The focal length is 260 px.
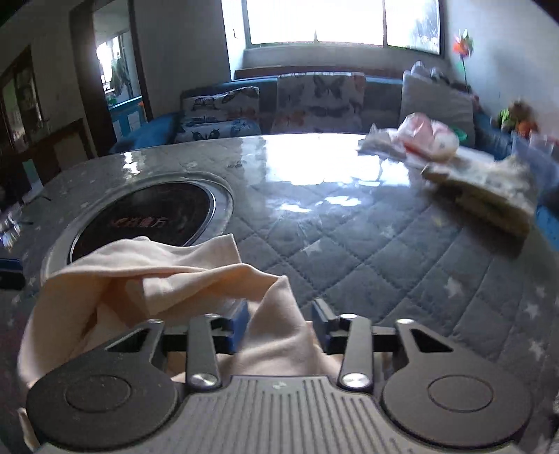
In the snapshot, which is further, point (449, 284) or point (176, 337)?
point (449, 284)

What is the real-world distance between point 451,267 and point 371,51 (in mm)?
2586

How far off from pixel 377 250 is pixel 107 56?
180.68 inches

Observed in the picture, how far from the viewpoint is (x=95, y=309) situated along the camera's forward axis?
16.0 centimetres

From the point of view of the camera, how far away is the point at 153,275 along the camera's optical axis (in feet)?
0.552

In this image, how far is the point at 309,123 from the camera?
160.1 cm

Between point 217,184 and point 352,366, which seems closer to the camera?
point 352,366

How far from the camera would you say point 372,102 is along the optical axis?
5.195 ft

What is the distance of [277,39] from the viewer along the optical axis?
2047 millimetres

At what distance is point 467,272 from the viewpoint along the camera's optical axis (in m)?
0.209

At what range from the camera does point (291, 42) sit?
2024mm

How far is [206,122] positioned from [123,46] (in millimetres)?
3186

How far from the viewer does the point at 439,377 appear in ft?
0.165

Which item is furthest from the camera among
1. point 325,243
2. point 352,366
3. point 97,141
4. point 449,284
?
point 97,141

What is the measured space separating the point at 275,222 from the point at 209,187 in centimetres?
14.9

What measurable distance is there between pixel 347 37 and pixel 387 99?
1.091 metres

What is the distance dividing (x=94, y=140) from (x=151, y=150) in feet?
7.917

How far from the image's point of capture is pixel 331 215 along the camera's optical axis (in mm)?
297

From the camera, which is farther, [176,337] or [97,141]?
[97,141]

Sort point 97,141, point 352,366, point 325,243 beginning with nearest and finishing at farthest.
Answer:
point 352,366 < point 325,243 < point 97,141

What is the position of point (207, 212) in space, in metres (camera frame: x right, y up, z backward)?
(-0.096, 0.040, -0.332)

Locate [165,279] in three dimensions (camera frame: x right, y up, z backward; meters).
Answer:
(-0.080, -0.026, -0.169)

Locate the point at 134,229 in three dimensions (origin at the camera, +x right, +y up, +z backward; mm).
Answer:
(-202, 18, -321)
